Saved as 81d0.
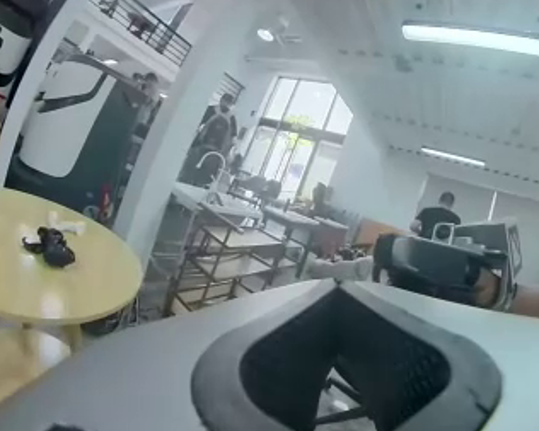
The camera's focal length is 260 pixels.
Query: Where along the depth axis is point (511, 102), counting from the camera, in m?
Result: 2.03 m.
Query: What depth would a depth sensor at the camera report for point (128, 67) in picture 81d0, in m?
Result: 6.25 m.
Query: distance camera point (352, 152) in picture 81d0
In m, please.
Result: 5.65 m.
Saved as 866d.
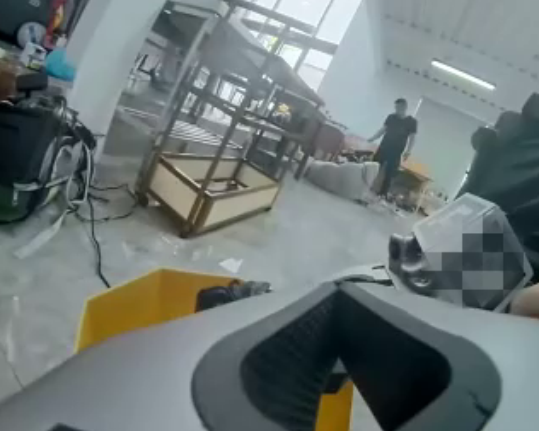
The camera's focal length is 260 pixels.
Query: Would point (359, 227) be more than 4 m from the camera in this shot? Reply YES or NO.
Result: NO.
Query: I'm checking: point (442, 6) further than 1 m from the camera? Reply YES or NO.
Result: YES.
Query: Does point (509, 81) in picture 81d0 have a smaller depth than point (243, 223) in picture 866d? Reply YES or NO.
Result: NO.
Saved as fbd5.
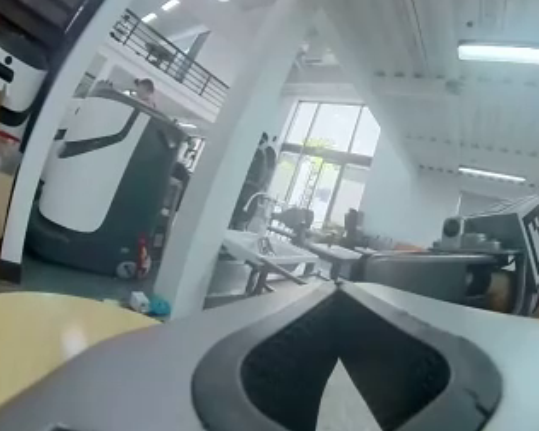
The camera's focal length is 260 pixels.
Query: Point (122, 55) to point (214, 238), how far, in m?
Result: 5.87 m.
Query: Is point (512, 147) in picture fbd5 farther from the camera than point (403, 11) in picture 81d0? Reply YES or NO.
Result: YES.
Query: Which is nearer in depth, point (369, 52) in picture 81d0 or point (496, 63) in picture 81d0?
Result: Point (496, 63) in picture 81d0.
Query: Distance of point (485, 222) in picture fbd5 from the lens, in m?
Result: 0.18 m.
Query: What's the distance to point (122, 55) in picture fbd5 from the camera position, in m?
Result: 5.07 m.
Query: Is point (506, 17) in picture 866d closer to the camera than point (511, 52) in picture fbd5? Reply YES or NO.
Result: NO.
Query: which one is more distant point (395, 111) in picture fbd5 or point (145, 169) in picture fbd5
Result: Point (395, 111) in picture fbd5.
